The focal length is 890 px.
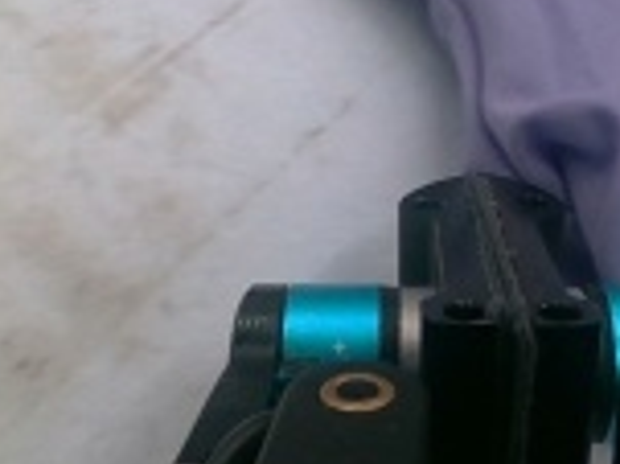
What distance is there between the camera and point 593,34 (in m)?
0.128

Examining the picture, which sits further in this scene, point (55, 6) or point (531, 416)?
point (55, 6)

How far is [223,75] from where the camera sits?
128 mm

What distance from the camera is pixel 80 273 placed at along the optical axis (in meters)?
0.111

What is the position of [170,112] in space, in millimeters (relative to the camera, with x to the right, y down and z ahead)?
(-19, -16, 124)

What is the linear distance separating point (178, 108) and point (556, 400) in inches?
2.77

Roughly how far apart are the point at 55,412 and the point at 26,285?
16 millimetres

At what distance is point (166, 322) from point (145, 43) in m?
0.043

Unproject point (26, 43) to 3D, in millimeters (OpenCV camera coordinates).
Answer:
(-39, -26, 127)

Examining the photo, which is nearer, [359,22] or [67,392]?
[67,392]

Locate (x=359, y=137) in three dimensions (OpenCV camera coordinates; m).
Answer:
(0.007, -0.013, 0.126)

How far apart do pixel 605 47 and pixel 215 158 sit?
5.8 cm

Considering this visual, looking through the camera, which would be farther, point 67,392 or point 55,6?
point 55,6

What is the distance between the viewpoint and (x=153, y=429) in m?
0.102

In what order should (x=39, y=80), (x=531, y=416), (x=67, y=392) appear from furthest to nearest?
(x=39, y=80) > (x=67, y=392) > (x=531, y=416)

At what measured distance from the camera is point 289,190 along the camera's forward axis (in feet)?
0.393

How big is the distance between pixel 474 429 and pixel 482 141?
4.5cm

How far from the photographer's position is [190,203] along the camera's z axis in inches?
4.62

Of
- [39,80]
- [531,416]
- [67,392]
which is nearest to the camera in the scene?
[531,416]

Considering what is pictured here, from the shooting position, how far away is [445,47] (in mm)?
124

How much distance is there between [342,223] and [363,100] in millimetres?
21

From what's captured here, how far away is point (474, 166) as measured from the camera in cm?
10.9

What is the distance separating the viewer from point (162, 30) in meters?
0.131
